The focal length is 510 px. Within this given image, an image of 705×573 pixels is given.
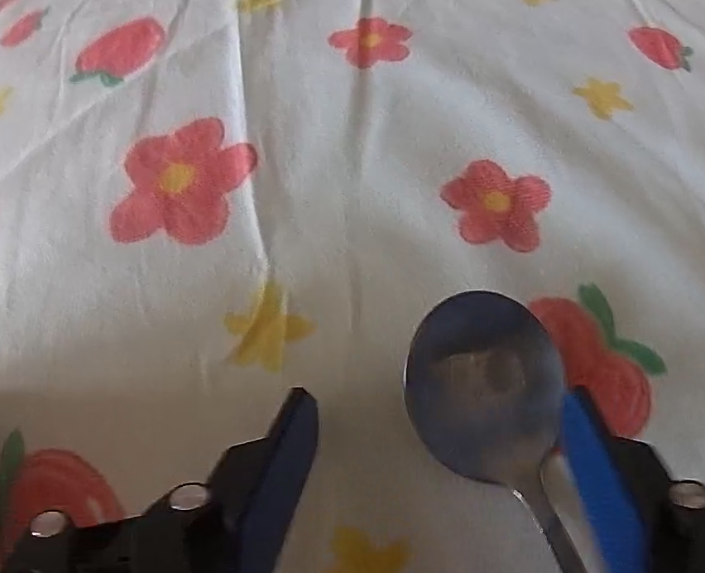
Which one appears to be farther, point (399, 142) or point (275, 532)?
point (399, 142)

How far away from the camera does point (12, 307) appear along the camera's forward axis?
15.2 cm

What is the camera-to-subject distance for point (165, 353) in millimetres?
142

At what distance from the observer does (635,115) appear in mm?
174

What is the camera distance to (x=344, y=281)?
0.149 meters

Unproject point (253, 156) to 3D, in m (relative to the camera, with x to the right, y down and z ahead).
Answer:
(-0.035, -0.045, 0.171)

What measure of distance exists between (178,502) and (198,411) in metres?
0.058

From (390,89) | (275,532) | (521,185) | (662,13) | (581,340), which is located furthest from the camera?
(662,13)

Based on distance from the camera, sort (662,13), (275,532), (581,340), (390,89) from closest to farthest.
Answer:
(275,532) → (581,340) → (390,89) → (662,13)

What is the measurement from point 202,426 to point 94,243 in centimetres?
7.6

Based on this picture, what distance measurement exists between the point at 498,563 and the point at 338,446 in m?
0.051

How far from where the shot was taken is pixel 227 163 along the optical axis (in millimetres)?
171

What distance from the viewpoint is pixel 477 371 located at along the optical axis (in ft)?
0.385

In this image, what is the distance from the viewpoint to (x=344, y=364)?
13.8cm

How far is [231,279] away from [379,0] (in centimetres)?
15.0

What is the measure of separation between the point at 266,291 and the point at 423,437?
63 mm

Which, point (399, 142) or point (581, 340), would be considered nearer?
point (581, 340)

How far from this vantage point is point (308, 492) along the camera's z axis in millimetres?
124

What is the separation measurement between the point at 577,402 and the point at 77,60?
0.256 m

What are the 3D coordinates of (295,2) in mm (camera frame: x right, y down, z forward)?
(-31, -132, 213)

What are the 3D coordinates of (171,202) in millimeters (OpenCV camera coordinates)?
(-63, -28, 166)

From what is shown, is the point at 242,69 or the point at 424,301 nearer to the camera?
the point at 424,301

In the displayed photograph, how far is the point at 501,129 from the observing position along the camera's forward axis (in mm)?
172
